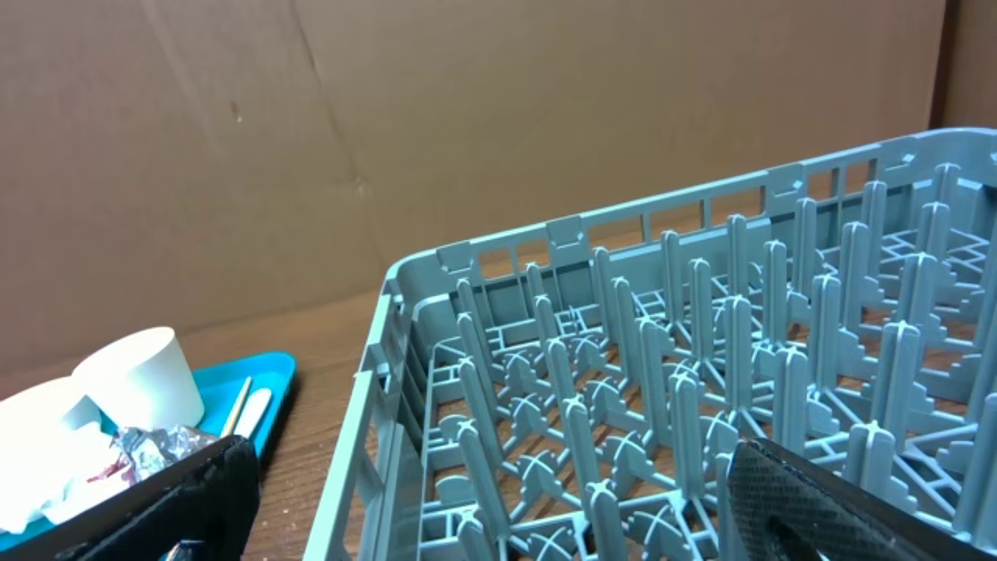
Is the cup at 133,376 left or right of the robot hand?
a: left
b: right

a: left

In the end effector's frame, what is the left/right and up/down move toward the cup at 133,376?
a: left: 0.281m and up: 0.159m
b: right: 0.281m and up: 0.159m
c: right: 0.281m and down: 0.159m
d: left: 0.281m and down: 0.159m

d: left: 0.281m and down: 0.159m

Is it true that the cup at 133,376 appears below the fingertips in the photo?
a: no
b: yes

a: no

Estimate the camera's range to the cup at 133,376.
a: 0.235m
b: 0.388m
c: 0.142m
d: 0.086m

b: 0.388m

